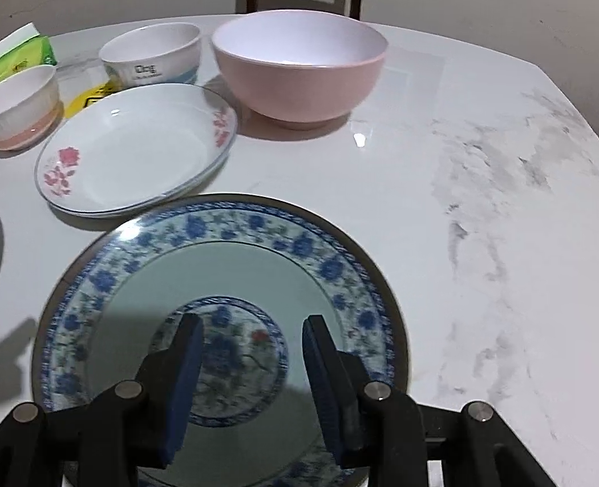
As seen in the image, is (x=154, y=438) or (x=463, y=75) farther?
(x=463, y=75)

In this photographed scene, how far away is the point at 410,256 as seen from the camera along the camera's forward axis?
22.7 centimetres

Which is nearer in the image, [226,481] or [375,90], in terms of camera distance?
[226,481]

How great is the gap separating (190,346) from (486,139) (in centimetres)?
35.3

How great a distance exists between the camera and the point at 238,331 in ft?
0.60

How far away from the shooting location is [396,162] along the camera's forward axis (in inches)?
11.22

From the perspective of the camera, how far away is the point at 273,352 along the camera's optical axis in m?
0.18

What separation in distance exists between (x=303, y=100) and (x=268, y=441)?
8.65 inches

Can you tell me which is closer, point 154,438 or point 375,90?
point 154,438

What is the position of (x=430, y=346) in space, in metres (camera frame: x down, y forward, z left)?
(0.060, 0.189, -0.078)

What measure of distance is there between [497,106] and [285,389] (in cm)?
41.7

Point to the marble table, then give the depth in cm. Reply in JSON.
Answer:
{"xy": [514, 234], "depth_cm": 24.5}

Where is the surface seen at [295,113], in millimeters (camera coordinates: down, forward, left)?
(-100, 257, 1)

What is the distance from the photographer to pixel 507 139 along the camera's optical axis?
32.9 cm

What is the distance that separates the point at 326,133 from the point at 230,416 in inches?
9.50

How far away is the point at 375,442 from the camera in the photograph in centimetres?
6.9

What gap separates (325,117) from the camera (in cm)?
26.5

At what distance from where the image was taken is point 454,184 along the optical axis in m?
0.27
